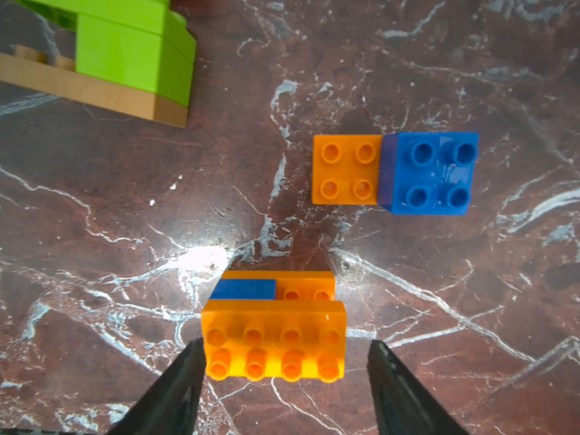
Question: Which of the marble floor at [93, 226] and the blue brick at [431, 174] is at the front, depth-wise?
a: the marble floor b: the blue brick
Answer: b

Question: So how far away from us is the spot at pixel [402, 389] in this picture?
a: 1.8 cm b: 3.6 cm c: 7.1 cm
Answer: c

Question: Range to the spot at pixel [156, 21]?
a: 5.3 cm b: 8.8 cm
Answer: b

